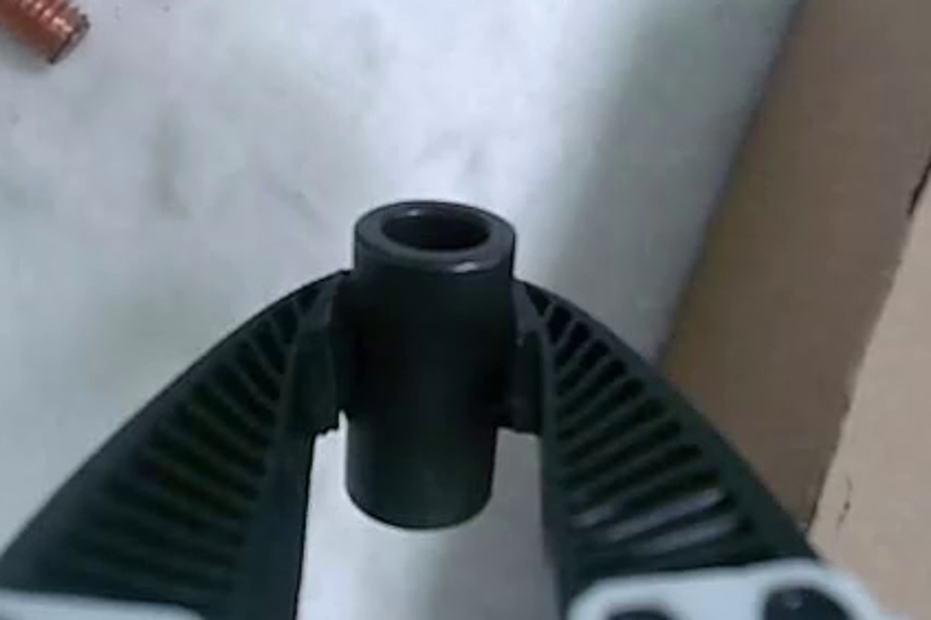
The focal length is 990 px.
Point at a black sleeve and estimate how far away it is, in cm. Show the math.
Pixel: (430, 352)
Edges: (425, 201), (425, 528)
Size in pixels = 528 − 201 = 327 px
Actual size ≈ 4.2 cm
Depth = focal length × actual size ÷ size in pixels = 990 × 4.2 ÷ 327 = 12.7 cm
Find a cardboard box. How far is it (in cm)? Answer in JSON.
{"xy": [786, 249], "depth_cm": 15.8}
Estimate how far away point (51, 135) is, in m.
0.150
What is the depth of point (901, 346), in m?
0.194
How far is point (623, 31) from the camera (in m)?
0.174
